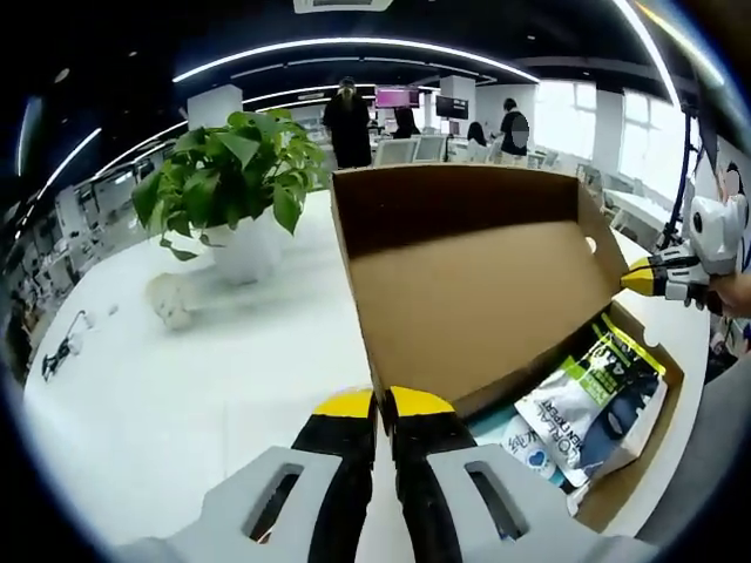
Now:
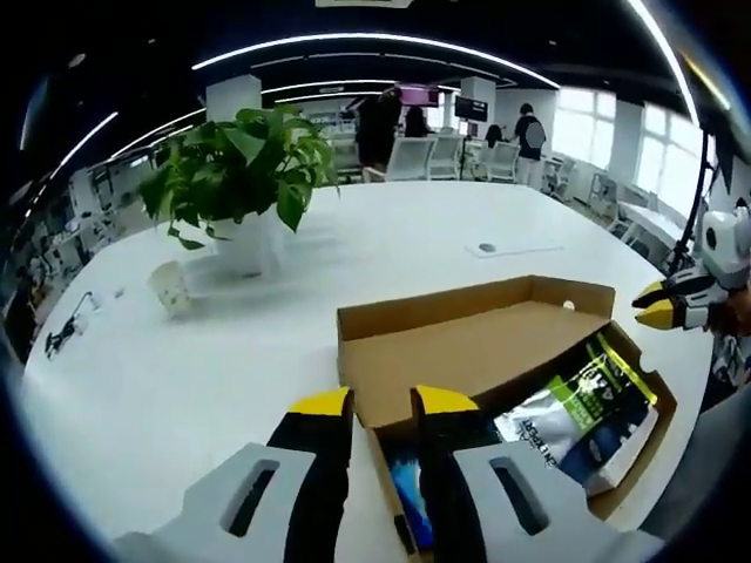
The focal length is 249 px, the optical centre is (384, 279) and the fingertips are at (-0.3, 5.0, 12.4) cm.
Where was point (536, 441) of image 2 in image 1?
[557, 420]
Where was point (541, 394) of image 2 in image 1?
[556, 375]
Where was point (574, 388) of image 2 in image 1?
[586, 367]
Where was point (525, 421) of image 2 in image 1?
[544, 402]
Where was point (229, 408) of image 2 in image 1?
[239, 420]
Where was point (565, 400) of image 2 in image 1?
[579, 378]
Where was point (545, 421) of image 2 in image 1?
[563, 400]
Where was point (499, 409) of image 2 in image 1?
[519, 394]
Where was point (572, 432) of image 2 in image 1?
[590, 407]
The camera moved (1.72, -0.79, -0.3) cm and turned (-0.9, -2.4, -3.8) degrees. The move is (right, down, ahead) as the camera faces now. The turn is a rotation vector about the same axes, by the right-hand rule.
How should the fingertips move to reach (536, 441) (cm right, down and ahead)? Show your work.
In image 1: (557, 420)
Lens distortion: too large to triangulate
Estimated depth ≈ 14.7 cm
Right of the camera ≈ 12.9 cm
Down from the camera ≈ 13.8 cm
Offset = (right, down, depth) - fingertips = (12.9, 13.8, 14.7) - (-0.3, 5.0, 12.4) = (13.2, 8.8, 2.3) cm
Between the fingers? no
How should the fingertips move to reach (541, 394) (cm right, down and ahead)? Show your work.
In image 1: (556, 375)
Lens distortion: too large to triangulate
Estimated depth ≈ 17.8 cm
Right of the camera ≈ 14.6 cm
Down from the camera ≈ 10.7 cm
Offset = (right, down, depth) - fingertips = (14.6, 10.7, 17.8) - (-0.3, 5.0, 12.4) = (14.9, 5.7, 5.4) cm
Between the fingers? no
